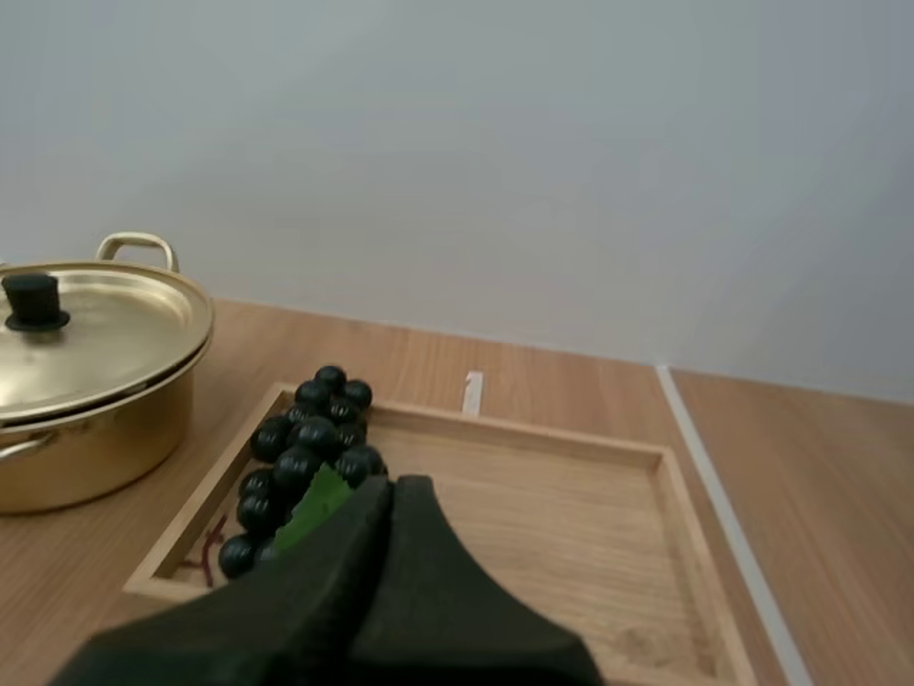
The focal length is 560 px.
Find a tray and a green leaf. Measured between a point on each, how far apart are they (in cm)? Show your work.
Tray: at (581, 522), depth ~ 30.9 cm
Green leaf: at (329, 492), depth ~ 22.8 cm
Gap in the image plane ~ 12.8 cm
Depth gap = 30.9 - 22.8 = 8.1 cm
Total distance = sqrt(gap in the image plane**2 + depth gap**2) = sqrt(12.8**2 + 8.1**2) = 15.1 cm
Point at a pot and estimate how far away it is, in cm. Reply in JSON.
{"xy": [106, 336], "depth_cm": 29.1}
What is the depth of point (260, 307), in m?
0.500
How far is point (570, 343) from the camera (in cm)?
49.6
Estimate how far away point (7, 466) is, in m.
0.246
